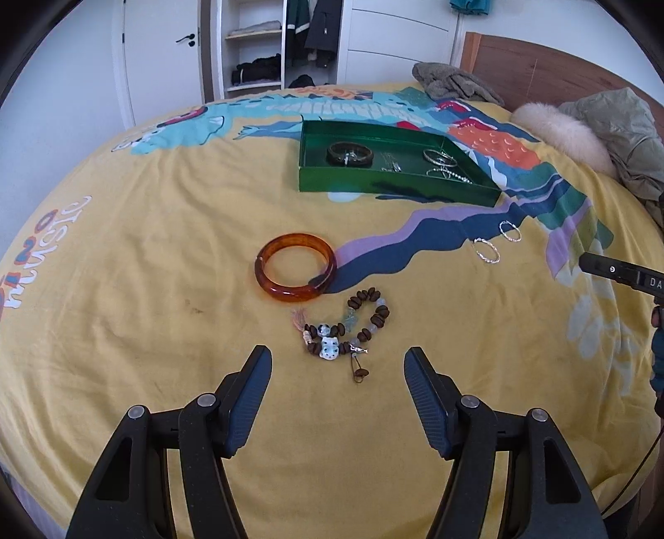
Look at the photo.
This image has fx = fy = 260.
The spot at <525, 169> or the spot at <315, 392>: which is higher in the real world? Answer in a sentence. The spot at <525, 169> is higher.
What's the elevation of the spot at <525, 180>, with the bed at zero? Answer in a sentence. It's 24 millimetres up.
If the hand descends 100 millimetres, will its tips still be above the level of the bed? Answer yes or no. No
